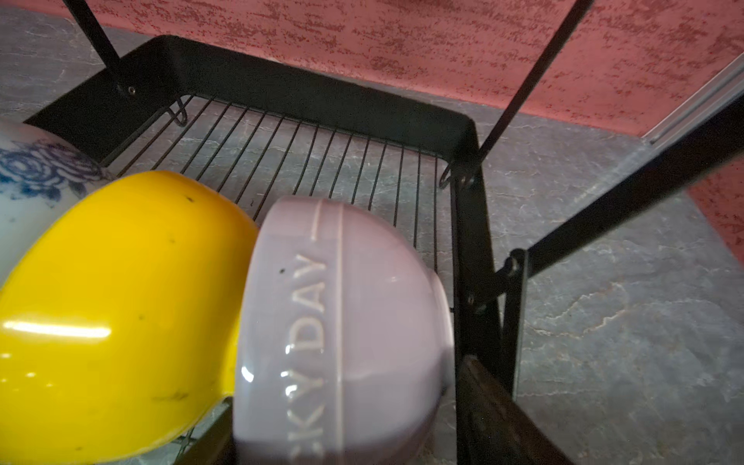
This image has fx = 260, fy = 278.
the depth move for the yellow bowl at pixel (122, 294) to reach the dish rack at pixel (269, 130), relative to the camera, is farther
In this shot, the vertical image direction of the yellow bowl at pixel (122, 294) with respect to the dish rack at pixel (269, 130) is down.
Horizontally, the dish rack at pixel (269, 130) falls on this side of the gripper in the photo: left
